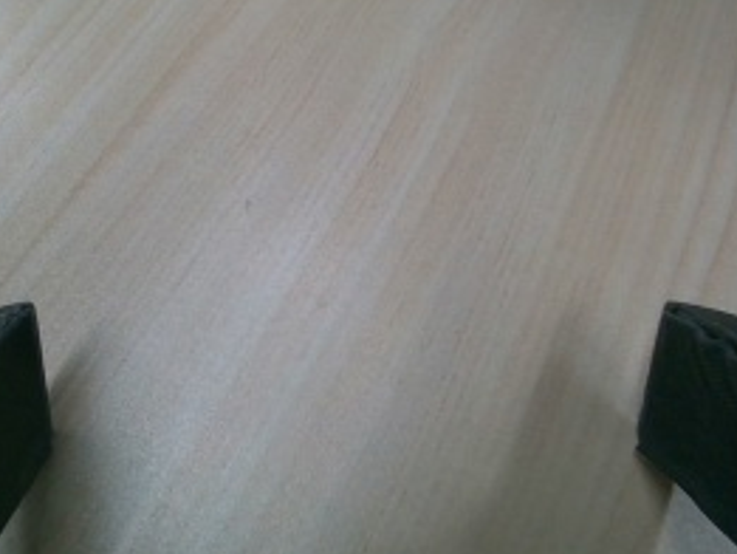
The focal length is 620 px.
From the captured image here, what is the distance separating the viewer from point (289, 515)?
0.092 m

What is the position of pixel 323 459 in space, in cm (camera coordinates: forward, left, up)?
(9.7, 0.7, -2.9)

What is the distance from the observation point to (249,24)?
13.9 centimetres

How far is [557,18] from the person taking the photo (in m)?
0.150

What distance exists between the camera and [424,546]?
0.094 m

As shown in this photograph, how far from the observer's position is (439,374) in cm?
10.6

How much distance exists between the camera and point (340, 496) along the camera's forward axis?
95 millimetres

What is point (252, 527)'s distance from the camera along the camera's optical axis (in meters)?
0.091

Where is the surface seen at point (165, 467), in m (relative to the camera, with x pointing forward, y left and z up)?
(0.093, 0.032, -0.030)

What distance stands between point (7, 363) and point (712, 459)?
8.6cm

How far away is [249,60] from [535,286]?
7.7cm

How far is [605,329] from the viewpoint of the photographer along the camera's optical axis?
0.115 m

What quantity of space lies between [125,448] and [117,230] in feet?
0.135

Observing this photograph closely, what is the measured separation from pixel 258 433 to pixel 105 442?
0.025 meters

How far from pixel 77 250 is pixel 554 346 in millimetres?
88

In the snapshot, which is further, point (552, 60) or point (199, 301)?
point (552, 60)

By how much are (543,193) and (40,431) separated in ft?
0.328

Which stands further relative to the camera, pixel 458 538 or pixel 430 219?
pixel 430 219

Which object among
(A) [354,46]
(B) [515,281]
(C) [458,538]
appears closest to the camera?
(C) [458,538]

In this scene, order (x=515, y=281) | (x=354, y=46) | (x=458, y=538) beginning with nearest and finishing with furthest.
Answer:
(x=458, y=538) → (x=515, y=281) → (x=354, y=46)

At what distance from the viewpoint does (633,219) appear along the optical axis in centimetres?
12.7

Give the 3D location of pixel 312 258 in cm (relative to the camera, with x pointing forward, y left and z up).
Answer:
(11.3, 1.1, 0.3)

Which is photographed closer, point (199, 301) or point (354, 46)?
point (199, 301)
